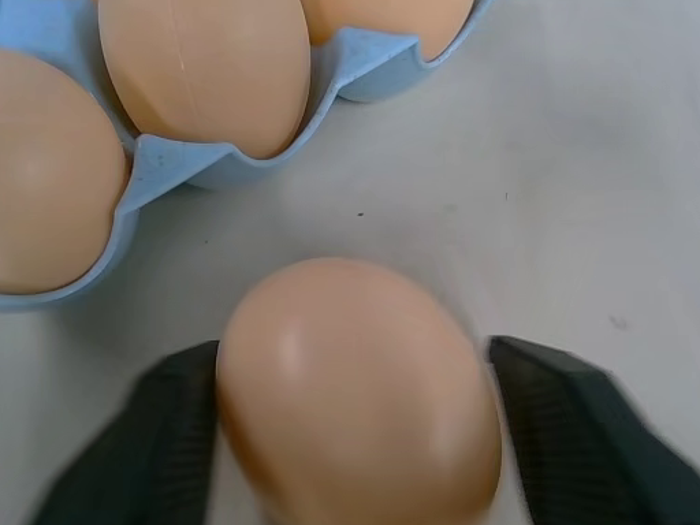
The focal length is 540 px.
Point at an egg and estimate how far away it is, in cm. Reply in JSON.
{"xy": [358, 405], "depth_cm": 7.5}
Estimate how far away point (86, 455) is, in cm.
6.6
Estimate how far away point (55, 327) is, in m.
0.111
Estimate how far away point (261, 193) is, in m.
0.126
